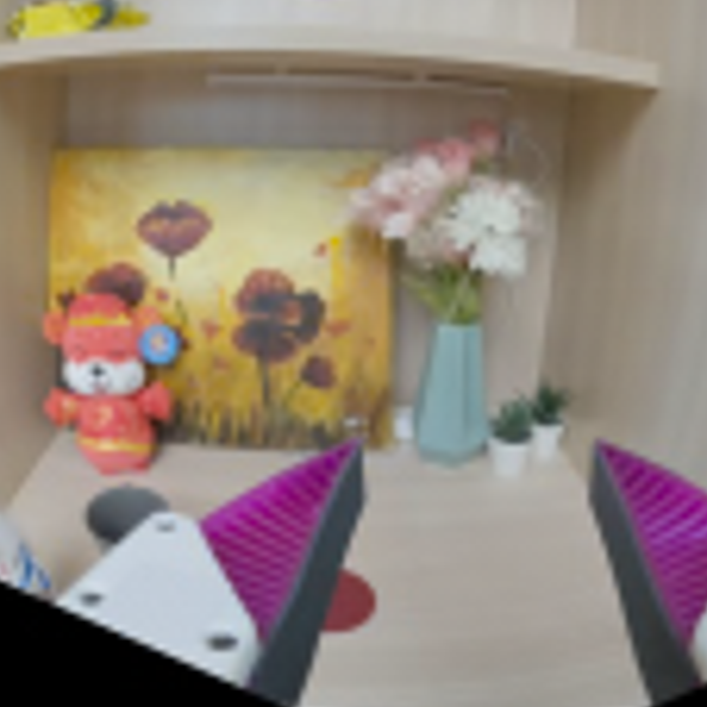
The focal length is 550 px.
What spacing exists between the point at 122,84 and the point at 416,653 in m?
0.778

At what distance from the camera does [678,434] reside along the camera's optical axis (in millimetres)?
449

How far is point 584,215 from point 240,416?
0.530 m

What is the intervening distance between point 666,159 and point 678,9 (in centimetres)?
15.4

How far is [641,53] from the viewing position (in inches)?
17.92

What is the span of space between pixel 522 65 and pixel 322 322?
1.331 ft

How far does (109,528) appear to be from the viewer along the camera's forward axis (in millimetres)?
489

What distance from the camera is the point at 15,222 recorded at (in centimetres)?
60.0

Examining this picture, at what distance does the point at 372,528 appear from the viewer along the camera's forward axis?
621mm

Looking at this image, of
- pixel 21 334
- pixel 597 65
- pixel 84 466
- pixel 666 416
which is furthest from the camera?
pixel 84 466

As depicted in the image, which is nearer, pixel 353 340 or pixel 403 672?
pixel 403 672

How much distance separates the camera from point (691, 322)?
1.392 ft

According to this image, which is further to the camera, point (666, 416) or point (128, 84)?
point (128, 84)

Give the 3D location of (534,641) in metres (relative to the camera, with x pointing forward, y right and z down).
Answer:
(0.449, 0.150, 0.284)

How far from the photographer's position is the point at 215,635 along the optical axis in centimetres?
7.9

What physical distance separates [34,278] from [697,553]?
787mm

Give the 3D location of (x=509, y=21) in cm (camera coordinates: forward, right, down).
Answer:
(61.2, 19.7, -43.9)

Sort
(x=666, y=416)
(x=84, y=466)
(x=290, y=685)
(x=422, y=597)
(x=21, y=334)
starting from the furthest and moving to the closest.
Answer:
(x=84, y=466) > (x=21, y=334) > (x=422, y=597) > (x=666, y=416) > (x=290, y=685)

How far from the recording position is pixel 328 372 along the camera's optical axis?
729mm

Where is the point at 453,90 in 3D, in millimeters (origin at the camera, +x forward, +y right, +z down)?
(646, 123, -340)

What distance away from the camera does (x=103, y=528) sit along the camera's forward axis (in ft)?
1.572

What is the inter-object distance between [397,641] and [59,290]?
0.619 meters

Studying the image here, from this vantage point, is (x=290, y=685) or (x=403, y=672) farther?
(x=403, y=672)
